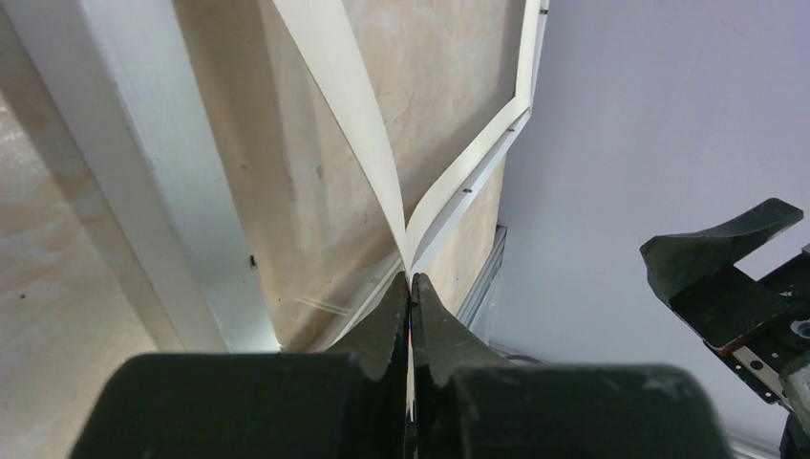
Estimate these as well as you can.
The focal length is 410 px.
| hand lateral shift for the frame rail @ (161, 191) | left: 0.06m |
| the frame rail @ (161, 191) distance to camera | 0.09m |
